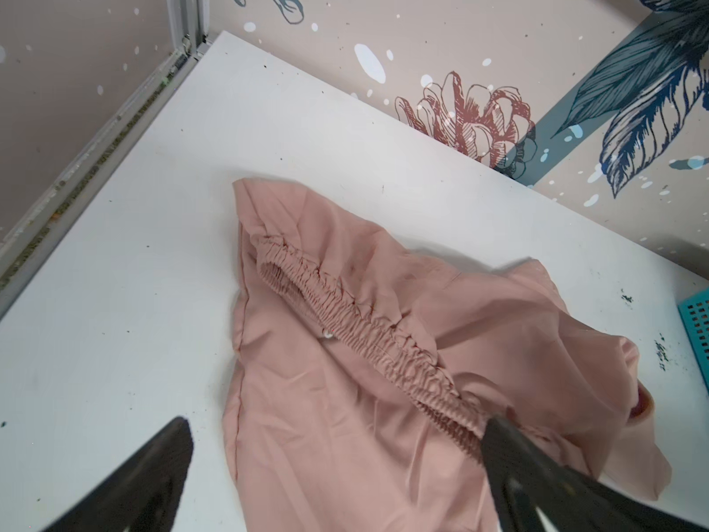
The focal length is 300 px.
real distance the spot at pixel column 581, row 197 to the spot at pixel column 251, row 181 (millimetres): 607
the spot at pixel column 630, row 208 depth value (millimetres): 597
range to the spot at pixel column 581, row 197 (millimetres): 593
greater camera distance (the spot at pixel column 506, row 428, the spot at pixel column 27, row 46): spot at pixel column 27, row 46
